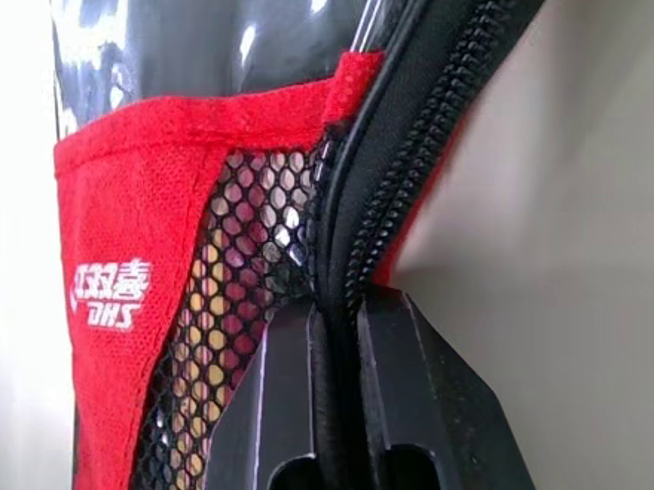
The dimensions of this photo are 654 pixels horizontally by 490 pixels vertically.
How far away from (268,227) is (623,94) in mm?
57

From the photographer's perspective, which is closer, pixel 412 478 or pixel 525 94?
pixel 412 478

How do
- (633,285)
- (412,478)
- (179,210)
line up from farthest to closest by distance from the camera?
(179,210)
(633,285)
(412,478)

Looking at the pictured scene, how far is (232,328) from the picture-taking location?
103mm

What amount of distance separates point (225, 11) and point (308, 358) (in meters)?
0.082

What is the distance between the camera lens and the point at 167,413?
0.353ft

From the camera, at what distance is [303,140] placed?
3.95 inches

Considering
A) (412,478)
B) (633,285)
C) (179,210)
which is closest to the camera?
(412,478)

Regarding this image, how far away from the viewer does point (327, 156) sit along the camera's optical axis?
90 millimetres

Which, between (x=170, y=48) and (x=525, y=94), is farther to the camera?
(x=170, y=48)

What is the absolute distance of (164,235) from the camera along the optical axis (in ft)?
0.366

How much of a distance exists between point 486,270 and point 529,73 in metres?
0.031

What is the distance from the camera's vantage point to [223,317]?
10.4cm

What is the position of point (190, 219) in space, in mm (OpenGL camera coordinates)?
(-26, 5, -109)

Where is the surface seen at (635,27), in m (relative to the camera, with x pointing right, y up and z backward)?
(0.042, 0.030, -0.084)

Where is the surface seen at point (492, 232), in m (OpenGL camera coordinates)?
(0.027, 0.002, -0.097)

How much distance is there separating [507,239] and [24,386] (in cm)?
20.7

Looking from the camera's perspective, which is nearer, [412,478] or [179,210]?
[412,478]

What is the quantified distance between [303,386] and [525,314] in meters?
0.040

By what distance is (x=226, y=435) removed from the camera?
0.067m

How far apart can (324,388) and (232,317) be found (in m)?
0.036

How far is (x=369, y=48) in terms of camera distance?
0.277 feet

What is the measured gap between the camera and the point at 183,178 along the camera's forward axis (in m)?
0.111
